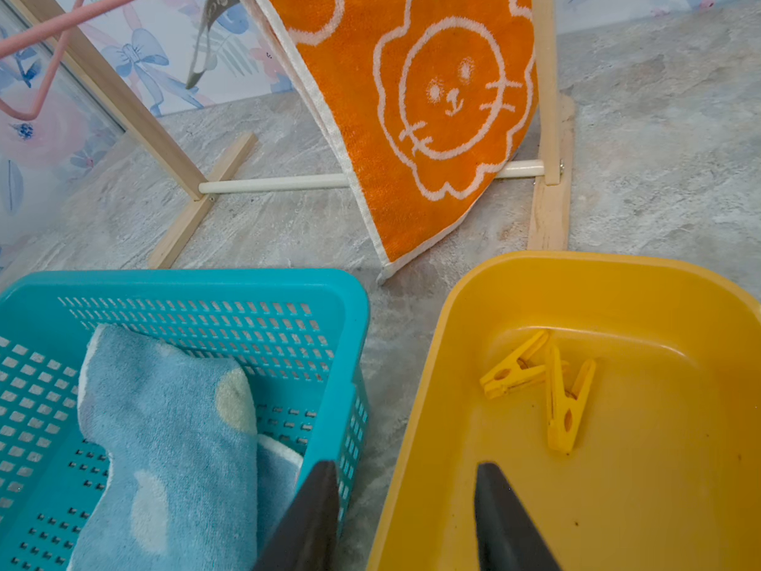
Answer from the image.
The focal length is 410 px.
sideways offset of the teal basket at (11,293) from fingertips ... Left 34 cm.
lateral correction for the yellow tub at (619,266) ... Right.
sideways offset of the blue towel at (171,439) from fingertips ... Left 15 cm.
the blue towel z distance from camera ... 26 cm.
gripper advance needed to reach the teal basket ... 23 cm.
